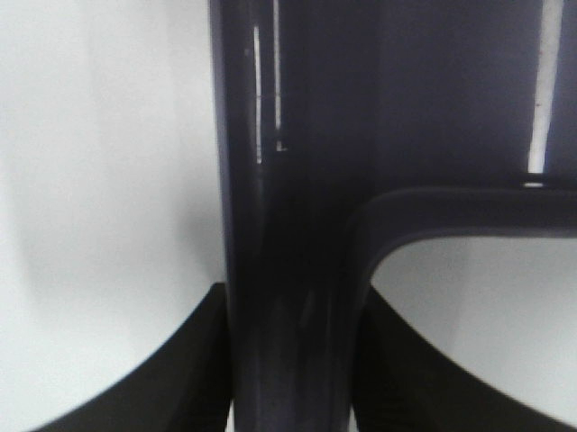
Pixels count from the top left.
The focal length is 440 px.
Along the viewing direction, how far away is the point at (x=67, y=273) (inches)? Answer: 4.8 inches.
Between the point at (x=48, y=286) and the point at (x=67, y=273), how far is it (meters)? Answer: 0.007 meters.
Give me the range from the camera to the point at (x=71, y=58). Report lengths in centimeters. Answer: 10.3 centimeters.
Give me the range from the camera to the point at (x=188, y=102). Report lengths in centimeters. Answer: 10.6 centimeters.
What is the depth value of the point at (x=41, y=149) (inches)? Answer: 4.3 inches.
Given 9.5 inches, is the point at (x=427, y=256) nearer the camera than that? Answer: Yes.
